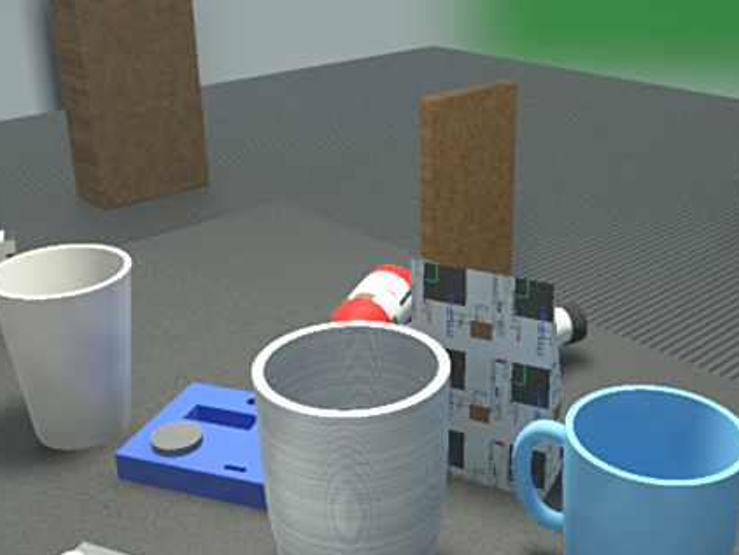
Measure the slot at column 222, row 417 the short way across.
0.7 inches

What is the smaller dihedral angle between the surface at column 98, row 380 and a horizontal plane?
83°

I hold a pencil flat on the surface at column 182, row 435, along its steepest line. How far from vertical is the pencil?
90°

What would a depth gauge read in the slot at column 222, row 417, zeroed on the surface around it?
0.5 inches

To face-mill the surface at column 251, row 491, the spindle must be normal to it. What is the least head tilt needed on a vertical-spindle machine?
89°

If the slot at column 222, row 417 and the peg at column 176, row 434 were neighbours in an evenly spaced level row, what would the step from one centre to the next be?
1.4 inches

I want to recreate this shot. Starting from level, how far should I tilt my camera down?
23°

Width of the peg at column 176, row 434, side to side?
1.2 inches

